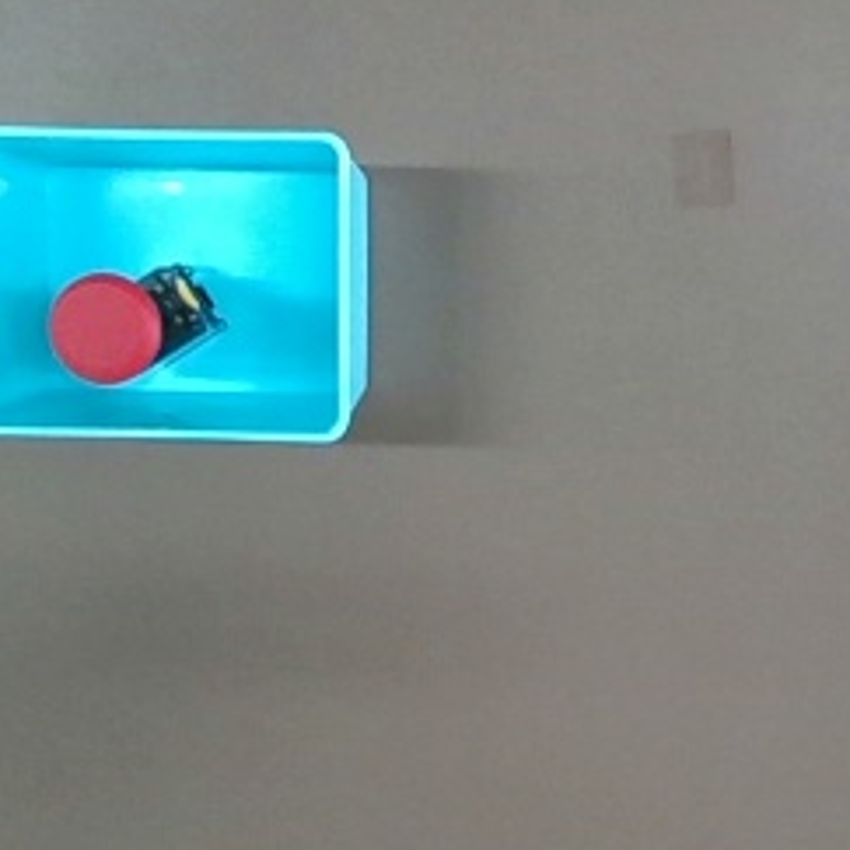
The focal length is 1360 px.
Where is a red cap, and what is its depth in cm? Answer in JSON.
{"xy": [103, 316], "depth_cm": 46.4}
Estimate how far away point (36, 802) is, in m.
0.567
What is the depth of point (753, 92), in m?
0.534
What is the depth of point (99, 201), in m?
0.539
